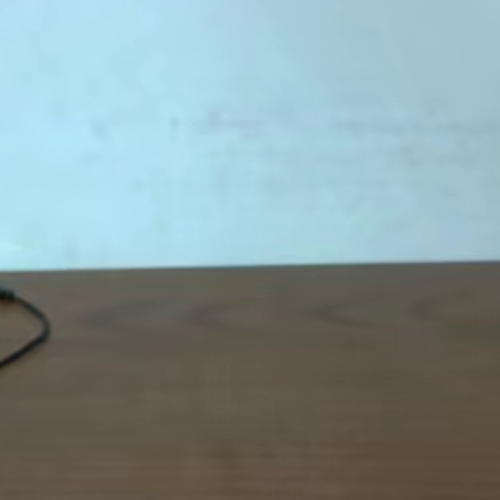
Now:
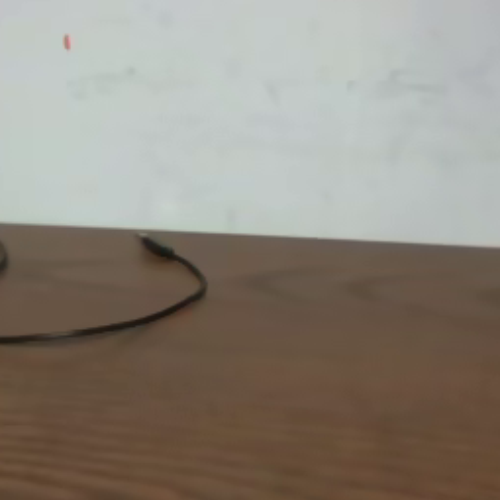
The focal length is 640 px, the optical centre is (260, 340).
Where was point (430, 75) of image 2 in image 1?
[248, 112]
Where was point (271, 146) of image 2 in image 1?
[104, 183]
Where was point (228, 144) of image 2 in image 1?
[61, 183]
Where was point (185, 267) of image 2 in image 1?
[27, 309]
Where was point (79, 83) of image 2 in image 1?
out of view
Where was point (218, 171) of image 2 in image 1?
[53, 210]
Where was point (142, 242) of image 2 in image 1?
out of view
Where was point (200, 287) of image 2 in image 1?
[44, 329]
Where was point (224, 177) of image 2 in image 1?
[60, 216]
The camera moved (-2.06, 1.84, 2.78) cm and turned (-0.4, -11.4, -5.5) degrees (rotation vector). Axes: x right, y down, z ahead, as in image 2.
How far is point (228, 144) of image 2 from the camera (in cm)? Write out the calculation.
Match in image 1: (61, 183)
Lens distortion: small
Corrected for the turn = (61, 183) rotated by (0.4, 11.4, 5.5) degrees = (209, 173)
Disparity in y = 173 - 144 = 29 px
Pixels from centre = 173 - 340 = -167 px
Depth = (focal length * move down - pixels from centre * move ahead) / disparity = (640 * 1.84 - (-167) * 2.78) / 29 = (1177.6 - (-464.26)) / 29 = 1641.86 / 29 = 56.6 cm
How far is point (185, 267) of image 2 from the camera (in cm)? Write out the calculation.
Match in image 1: (27, 309)
Lens distortion: small
Corrected for the turn = (27, 309) rotated by (0.4, 11.4, 5.5) degrees = (167, 291)
Disparity in y = 291 - 267 = 24 px
Pixels from centre = 291 - 340 = -49 px
Depth = (focal length * move down - pixels from centre * move ahead) / disparity = (640 * 1.84 - (-49) * 2.78) / 24 = (1177.6 - (-136.22)) / 24 = 1313.82 / 24 = 54.7 cm
